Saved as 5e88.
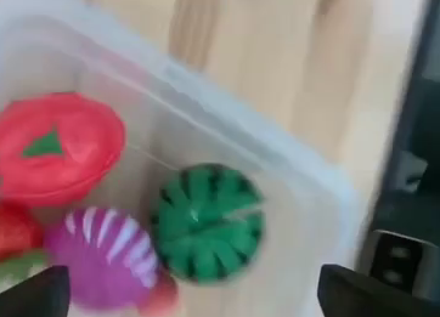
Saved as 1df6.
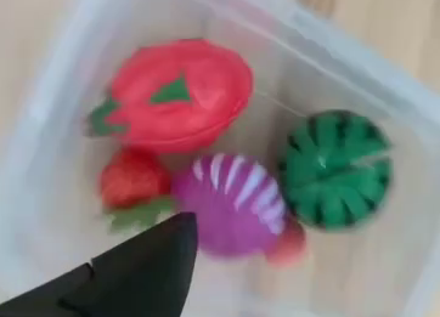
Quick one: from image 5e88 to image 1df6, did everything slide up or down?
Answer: Up
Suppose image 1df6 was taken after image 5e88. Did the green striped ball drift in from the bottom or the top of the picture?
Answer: The bottom
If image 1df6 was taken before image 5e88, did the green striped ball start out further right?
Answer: Yes
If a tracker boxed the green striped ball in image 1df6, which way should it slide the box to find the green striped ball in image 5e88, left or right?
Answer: Left
